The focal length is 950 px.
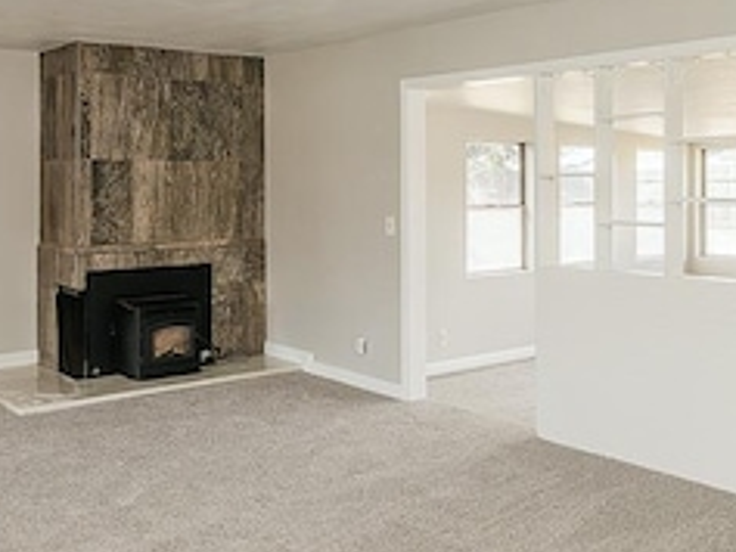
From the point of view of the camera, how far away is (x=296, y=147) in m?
7.46

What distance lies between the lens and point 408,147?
6.37 meters

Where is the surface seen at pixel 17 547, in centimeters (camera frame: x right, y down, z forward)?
(-145, 111, 400)

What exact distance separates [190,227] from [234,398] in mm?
1585

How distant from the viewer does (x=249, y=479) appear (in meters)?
4.86

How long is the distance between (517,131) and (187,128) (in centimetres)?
281

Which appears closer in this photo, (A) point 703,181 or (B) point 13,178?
(B) point 13,178

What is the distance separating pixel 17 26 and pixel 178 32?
1044 mm

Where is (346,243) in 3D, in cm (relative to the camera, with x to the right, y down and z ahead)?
(-16, -26, 704)

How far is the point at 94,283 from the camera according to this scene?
6.98 m

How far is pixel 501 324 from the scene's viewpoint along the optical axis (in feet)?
26.3

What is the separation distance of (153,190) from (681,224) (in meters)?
4.06

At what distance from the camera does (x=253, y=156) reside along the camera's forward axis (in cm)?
774

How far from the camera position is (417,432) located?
5.75 m

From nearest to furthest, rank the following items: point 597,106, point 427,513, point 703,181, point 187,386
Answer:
point 427,513 → point 597,106 → point 187,386 → point 703,181

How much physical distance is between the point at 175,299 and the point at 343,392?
1.50 metres

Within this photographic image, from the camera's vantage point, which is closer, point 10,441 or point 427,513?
point 427,513

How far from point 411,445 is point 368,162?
220 centimetres

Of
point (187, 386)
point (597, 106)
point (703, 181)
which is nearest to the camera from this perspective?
point (597, 106)

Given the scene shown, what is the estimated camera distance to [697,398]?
480cm

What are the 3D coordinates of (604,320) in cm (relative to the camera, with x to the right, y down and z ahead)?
(130, 23, 524)

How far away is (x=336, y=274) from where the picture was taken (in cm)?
716

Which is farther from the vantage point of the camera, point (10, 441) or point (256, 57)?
point (256, 57)
